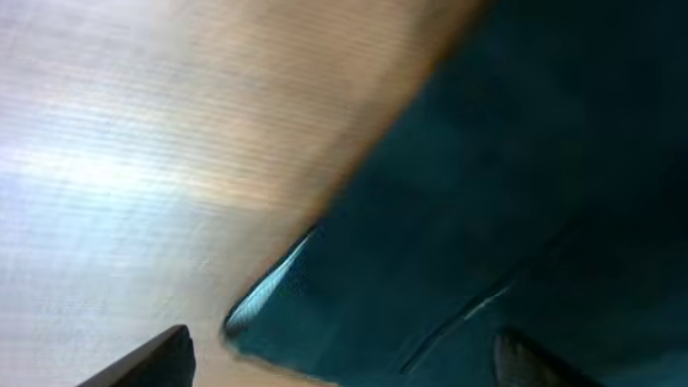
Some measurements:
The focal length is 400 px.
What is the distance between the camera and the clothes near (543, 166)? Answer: approx. 15.6 cm
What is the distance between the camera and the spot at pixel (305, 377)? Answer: approx. 22.6 cm
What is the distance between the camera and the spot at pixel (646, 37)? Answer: approx. 13.3 cm
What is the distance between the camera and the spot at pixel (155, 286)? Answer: approx. 17.7 cm
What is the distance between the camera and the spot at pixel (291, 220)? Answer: approx. 16.5 cm
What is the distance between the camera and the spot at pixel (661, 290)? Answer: approx. 20.6 cm
